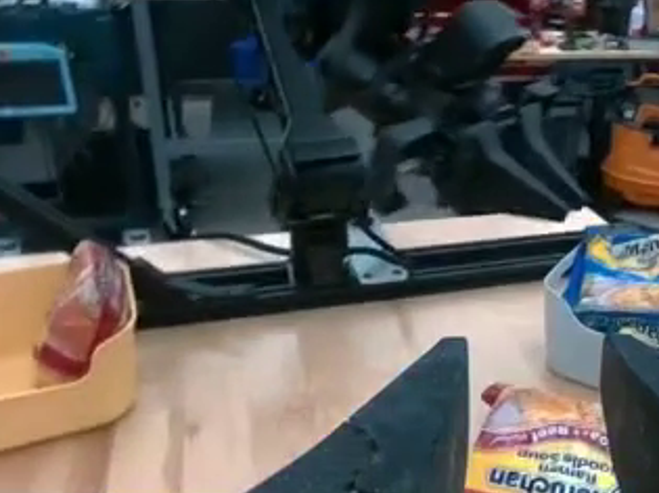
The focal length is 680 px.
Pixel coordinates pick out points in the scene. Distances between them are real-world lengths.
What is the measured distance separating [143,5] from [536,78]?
167.6 centimetres

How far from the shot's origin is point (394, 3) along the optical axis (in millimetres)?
423

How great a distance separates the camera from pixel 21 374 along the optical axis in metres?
0.588

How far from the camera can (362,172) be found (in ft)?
2.017

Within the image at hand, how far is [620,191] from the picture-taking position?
2.871 metres

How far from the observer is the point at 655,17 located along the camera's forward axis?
3.233 meters

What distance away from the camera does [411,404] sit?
3.07 inches

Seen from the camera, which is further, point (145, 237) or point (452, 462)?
point (145, 237)

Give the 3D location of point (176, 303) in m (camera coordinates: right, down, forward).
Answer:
(-0.132, 0.052, 0.645)

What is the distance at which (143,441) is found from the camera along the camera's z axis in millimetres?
513

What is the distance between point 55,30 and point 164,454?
2.216m

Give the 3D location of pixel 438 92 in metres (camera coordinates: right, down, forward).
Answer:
(0.070, -0.098, 0.428)

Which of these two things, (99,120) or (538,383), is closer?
(538,383)

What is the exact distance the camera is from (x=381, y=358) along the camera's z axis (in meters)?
0.585

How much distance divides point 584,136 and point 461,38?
113.70 inches

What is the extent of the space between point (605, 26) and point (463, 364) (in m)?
3.630

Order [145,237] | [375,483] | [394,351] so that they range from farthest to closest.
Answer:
[145,237] > [394,351] > [375,483]

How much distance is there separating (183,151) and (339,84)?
2443 mm

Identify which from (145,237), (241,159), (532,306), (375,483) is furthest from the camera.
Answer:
(241,159)

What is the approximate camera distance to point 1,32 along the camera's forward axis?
2375 millimetres

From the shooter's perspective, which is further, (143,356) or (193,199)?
(193,199)

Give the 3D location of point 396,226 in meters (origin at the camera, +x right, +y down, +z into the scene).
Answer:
(0.084, -0.024, 0.821)

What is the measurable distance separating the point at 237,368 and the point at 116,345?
0.116m
